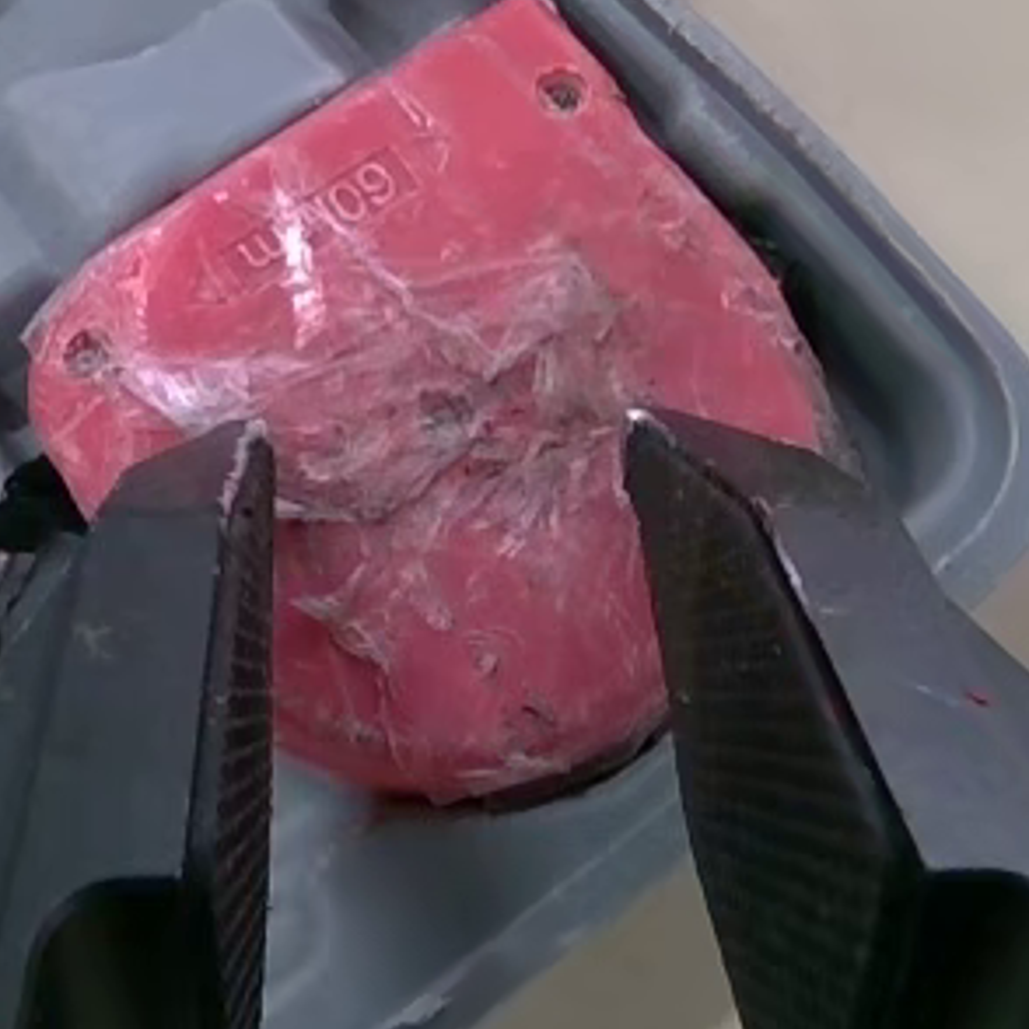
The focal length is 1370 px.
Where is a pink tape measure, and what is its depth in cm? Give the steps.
Pixel: (435, 355)
Opposite edges: (235, 157), (659, 674)
Size in the image = √((659 - 235)² + (674 - 157)²) = 669 px
Actual size ≈ 5.1 cm
Depth = focal length × actual size / size in the image = 1370 × 5.1 / 669 = 10.4 cm
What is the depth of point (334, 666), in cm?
10.2
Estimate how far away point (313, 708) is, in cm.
10.2
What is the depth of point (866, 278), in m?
0.108
